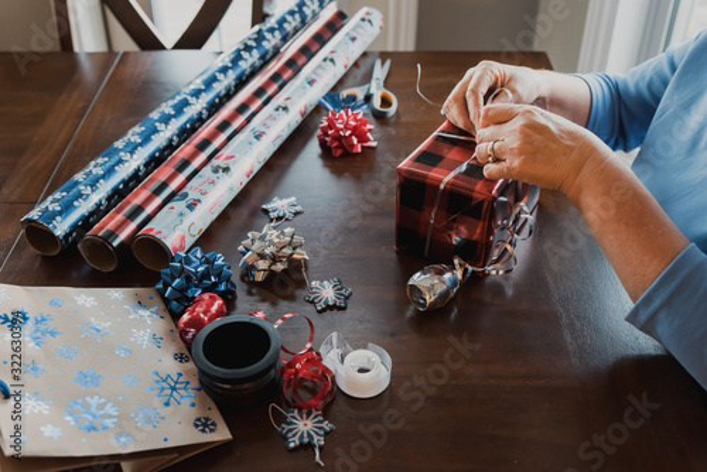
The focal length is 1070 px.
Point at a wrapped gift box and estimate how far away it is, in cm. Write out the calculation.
Pixel: (457, 204)
Opposite edges: (400, 164), (513, 242)
Size in the image = √((513 − 400)² + (242 − 164)²) = 137 px
Actual size ≈ 18.4 cm
Depth = focal length × actual size / size in the image = 1070 × 18.4 / 137 = 143.7 cm
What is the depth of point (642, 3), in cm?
224.0
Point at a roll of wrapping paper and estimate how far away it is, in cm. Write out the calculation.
Pixel: (201, 149)
Opposite edges: (88, 262), (342, 13)
Size in the image = √((342 − 88)² + (262 − 13)²) = 356 px
Actual size ≈ 52.9 cm
Depth = focal length × actual size / size in the image = 1070 × 52.9 / 356 = 159.0 cm
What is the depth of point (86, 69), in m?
1.934
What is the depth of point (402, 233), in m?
1.471
